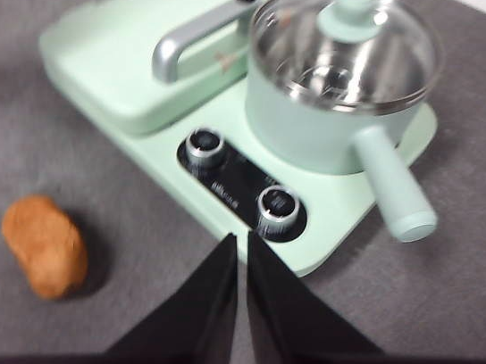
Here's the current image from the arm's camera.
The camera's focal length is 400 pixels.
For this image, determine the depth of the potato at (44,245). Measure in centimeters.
31.5 cm
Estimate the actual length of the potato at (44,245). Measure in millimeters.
89 mm
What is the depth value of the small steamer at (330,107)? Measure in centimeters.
29.6 cm
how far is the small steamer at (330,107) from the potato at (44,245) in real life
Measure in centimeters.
24.4 cm
